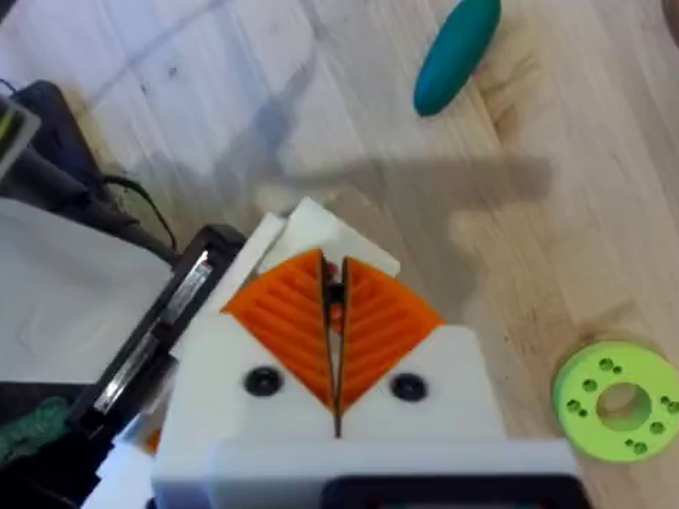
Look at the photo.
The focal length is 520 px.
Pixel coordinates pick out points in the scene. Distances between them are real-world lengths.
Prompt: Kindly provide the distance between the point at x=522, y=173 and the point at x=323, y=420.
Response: Around 307 mm, point to point.

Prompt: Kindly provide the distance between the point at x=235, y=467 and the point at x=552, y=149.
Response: Around 344 mm, point to point.

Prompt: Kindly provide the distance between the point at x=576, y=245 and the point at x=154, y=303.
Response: Around 307 mm, point to point.

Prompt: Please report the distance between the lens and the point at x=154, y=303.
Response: Looks like 199 mm.

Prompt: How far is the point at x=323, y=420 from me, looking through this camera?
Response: Roughly 120 mm.

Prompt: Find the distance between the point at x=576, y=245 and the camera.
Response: It's about 382 mm away.

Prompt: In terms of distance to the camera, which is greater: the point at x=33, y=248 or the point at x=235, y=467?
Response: That's the point at x=33, y=248.

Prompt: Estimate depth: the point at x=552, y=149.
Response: Approximately 374 mm.

